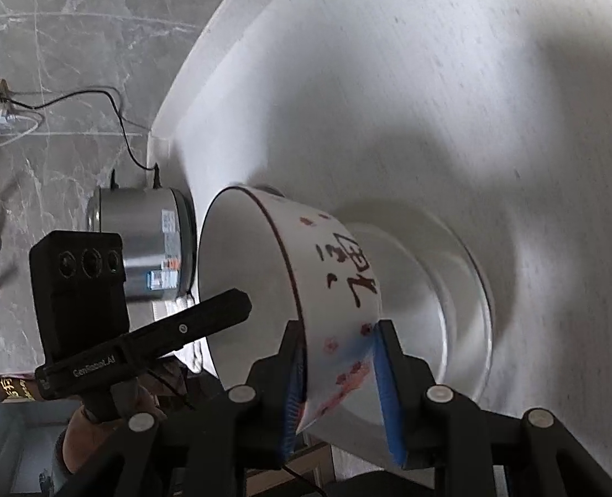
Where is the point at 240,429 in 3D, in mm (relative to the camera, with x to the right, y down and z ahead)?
(-16, 43, 71)

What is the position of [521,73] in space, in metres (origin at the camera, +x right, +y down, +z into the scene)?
(0.133, -0.111, 0.160)

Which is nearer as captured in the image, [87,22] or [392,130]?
[392,130]

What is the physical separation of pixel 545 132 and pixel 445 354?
159 millimetres

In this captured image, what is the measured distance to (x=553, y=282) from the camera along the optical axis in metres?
0.16

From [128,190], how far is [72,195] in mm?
257

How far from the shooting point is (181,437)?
68 mm

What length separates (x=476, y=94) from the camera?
19.0cm

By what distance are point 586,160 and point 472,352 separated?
144 millimetres

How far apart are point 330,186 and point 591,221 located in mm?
230

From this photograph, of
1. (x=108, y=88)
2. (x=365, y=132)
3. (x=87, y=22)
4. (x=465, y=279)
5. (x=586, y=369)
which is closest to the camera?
(x=586, y=369)

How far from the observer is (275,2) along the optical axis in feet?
1.34

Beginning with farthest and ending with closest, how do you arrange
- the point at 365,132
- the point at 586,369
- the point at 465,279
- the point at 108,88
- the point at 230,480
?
the point at 108,88, the point at 365,132, the point at 465,279, the point at 586,369, the point at 230,480

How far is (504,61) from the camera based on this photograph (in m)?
0.17

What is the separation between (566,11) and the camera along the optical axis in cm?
12.3

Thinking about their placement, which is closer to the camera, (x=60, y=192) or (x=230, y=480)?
(x=230, y=480)

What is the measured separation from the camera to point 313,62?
1.087ft

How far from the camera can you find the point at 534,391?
16.6 centimetres

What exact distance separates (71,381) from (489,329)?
0.840ft

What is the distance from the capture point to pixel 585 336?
0.14 metres

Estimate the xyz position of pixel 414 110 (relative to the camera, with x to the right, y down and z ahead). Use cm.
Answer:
(8.1, -10.6, 23.4)

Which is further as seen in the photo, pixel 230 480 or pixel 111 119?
pixel 111 119

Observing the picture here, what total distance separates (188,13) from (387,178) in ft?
1.48
